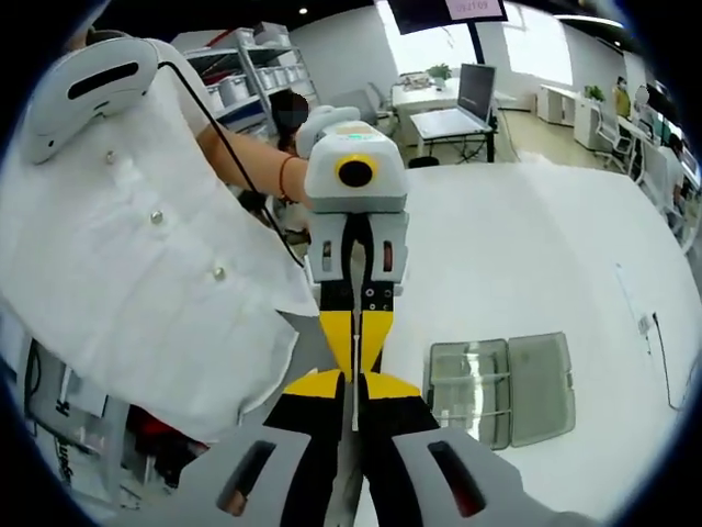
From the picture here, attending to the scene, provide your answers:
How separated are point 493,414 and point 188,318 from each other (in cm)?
39.4

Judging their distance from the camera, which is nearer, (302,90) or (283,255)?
(283,255)

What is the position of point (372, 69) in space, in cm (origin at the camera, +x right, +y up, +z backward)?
(32.3, 316.8, -268.7)

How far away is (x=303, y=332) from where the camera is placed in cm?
30.6

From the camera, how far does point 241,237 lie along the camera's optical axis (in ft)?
0.776

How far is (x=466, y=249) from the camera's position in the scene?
452mm

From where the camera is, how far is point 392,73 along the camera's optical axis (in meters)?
2.851

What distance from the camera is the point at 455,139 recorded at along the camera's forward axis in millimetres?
2355

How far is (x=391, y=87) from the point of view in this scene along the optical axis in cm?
288.2

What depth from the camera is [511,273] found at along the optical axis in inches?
14.88

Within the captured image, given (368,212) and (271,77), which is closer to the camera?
(368,212)

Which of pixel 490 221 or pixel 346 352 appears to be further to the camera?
pixel 490 221

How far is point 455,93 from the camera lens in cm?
164.2

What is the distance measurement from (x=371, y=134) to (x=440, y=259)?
1.214ft

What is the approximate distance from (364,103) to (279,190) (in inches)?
106.09

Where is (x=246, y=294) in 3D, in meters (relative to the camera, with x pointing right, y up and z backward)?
(-0.110, -0.028, -0.222)

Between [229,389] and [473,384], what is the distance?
32.5cm

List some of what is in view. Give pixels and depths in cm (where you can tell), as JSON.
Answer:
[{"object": "open clear plastic box", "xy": [499, 389]}, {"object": "white table", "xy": [527, 243], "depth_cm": 40.6}]
